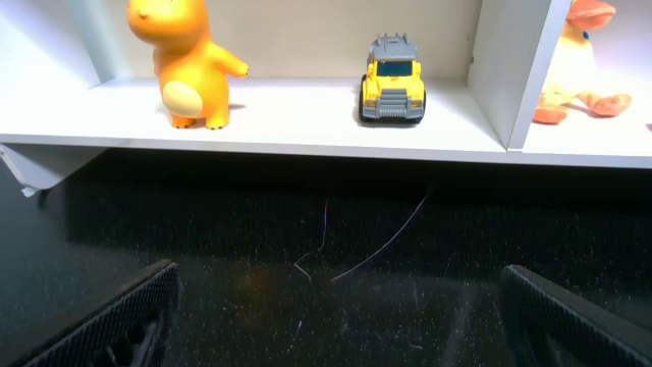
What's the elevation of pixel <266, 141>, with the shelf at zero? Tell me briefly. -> It's 0.0cm up.
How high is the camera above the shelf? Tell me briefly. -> It's 14.6cm up.
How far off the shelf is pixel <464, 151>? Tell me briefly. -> Its height is 0.0cm.
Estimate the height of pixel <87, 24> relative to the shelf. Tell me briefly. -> Its height is 7.8cm.
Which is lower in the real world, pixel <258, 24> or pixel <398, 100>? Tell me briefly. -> It's pixel <398, 100>.
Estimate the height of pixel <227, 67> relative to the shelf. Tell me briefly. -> Its height is 5.7cm.
